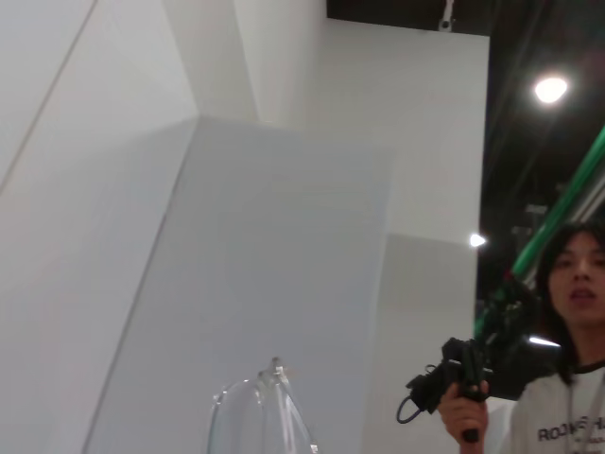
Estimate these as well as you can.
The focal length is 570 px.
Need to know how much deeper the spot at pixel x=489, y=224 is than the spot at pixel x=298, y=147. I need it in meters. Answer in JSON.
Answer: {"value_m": 3.78}
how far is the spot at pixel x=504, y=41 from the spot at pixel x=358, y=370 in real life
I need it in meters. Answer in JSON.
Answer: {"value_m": 3.15}
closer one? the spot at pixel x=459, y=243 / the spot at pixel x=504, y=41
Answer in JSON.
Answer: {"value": "spot at pixel x=459, y=243"}
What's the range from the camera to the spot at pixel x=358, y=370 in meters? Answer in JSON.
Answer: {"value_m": 0.90}
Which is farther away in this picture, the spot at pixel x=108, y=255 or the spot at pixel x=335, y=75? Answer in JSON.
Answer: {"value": "spot at pixel x=335, y=75"}
